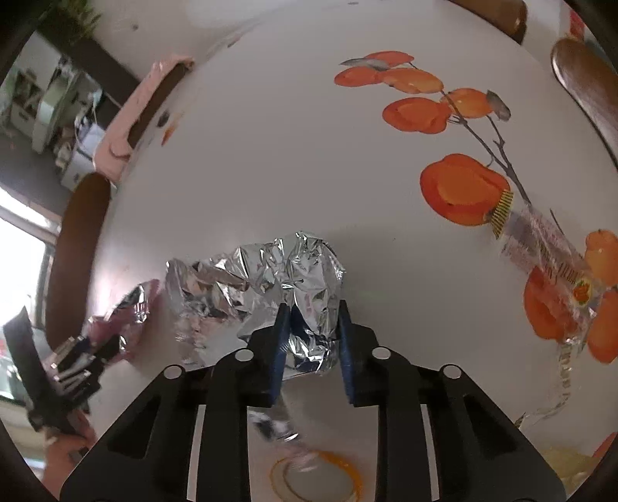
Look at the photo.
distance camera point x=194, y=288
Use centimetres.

13.5

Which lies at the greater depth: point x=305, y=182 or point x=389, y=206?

point x=305, y=182

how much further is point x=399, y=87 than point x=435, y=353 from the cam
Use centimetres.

6.5

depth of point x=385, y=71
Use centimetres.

18.3

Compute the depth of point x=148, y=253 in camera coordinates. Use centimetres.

21.9

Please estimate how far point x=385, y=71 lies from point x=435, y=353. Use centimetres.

25.3

